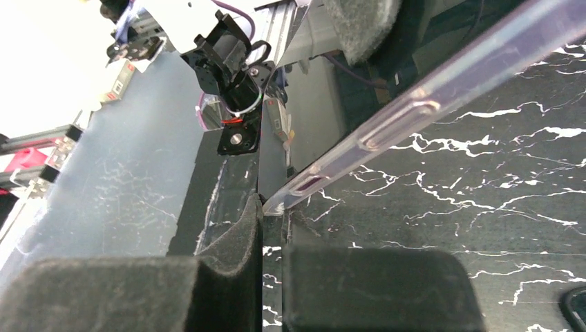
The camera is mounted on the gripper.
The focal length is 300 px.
The spot at pixel 177,247 has a depth from the camera of 16 in.
The estimated depth of the spot at pixel 178,166 from the camera is 20 in.
The spot at pixel 496,231 lies at roughly 11 in from the camera.
Of the spot at pixel 441,283 and the spot at pixel 462,229, the one in front from the camera's view is the spot at pixel 441,283.
The picture puts the spot at pixel 566,160 at a depth of 11 in.
Measured point to point, the spot at pixel 566,160 and the spot at pixel 462,229 are 5 in apart.
